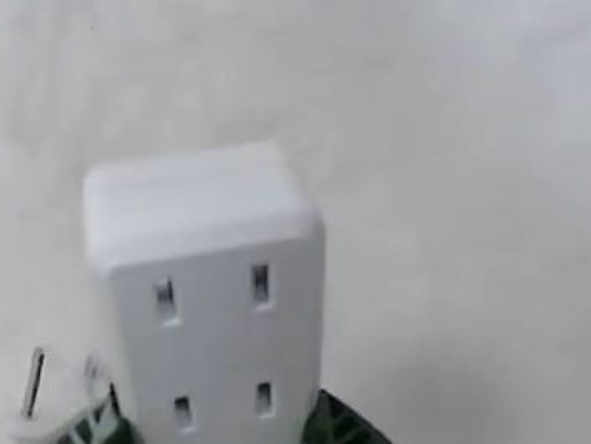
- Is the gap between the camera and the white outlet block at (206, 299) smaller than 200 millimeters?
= Yep.
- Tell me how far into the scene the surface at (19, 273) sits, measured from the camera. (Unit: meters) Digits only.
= 0.162
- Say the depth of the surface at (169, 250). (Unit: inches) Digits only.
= 3.8
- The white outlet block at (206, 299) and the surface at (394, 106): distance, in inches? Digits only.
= 2.6
